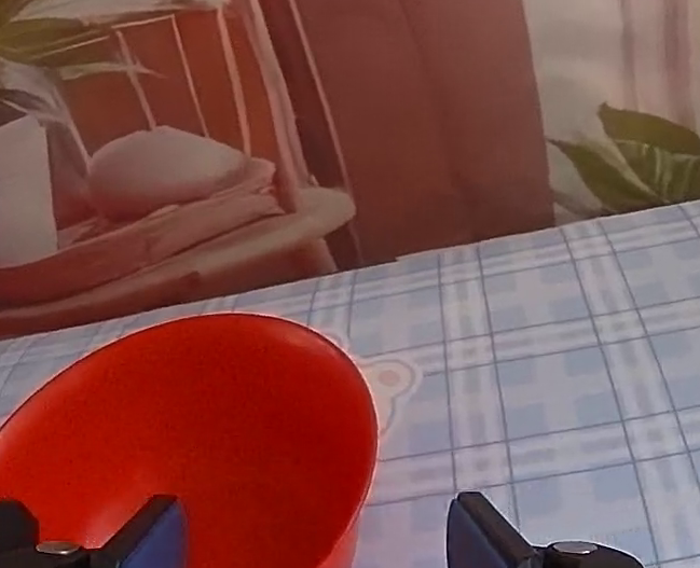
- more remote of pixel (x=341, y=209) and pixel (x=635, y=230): Pixel (x=341, y=209).
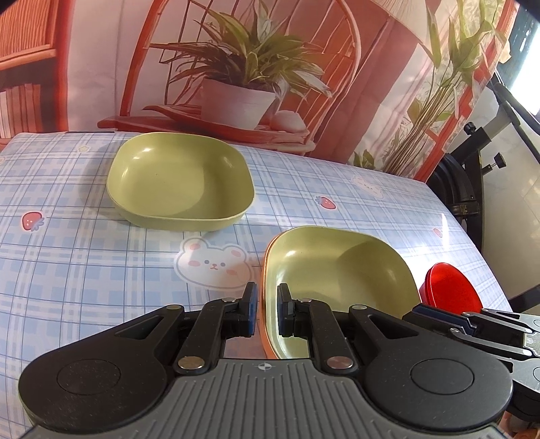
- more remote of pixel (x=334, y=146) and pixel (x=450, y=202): Pixel (x=450, y=202).
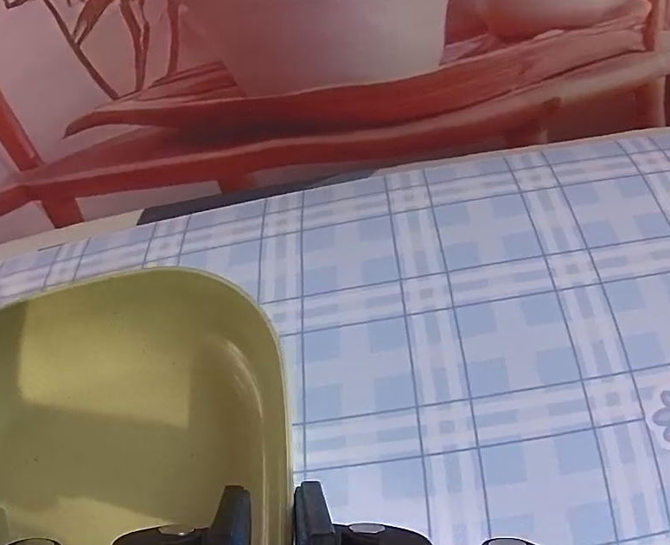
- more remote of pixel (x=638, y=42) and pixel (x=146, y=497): Pixel (x=638, y=42).
